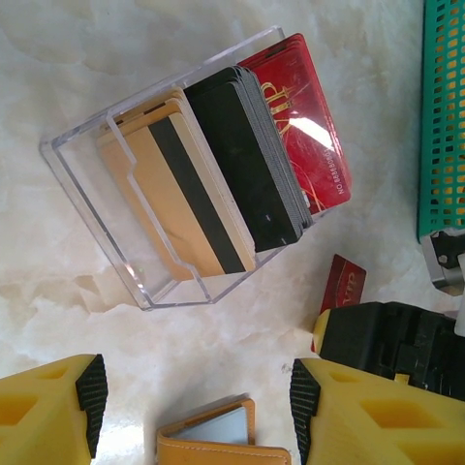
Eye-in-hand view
* **gripper move to the red card at [285, 72] (L/R, U/D, F/B):** 0.042 m to the right, 0.062 m up, 0.135 m forward
* **left or right from the jaws to the card holder at [175, 450]:** left
* **the card holder at [175, 450] distance to camera:** 0.214 m
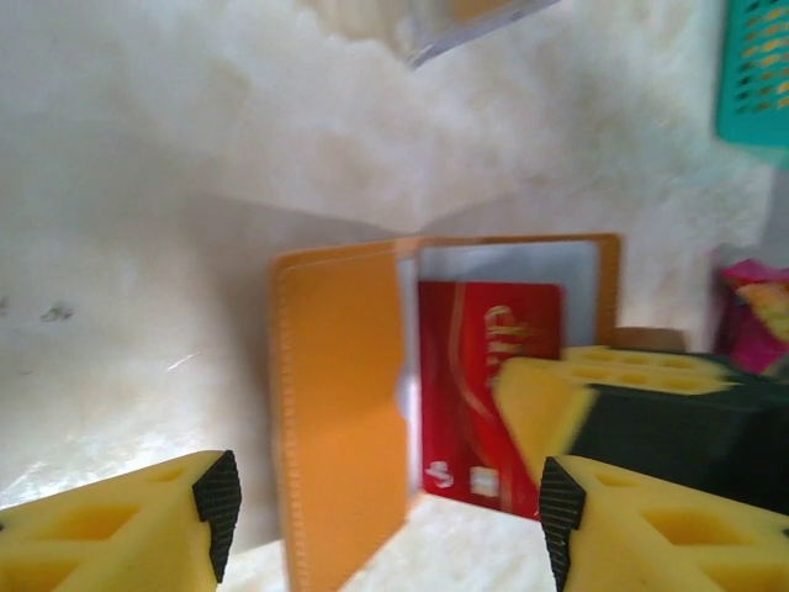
* **left or right from the jaws to the red credit card at [477, 326]:** right
* **the red credit card at [477, 326] distance to camera:** 0.169 m
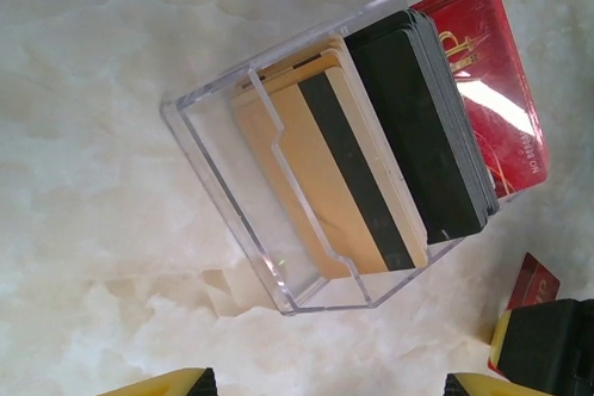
* **left or right from the jaws to the red card at [469, 16]:** right
* **the red card at [469, 16] distance to camera:** 0.183 m
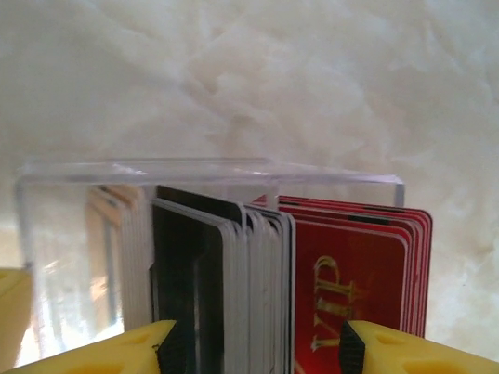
* **left or right from the jaws to the red VIP card at [350, 262]:** right
* **the red VIP card at [350, 262] distance to camera:** 0.096 m
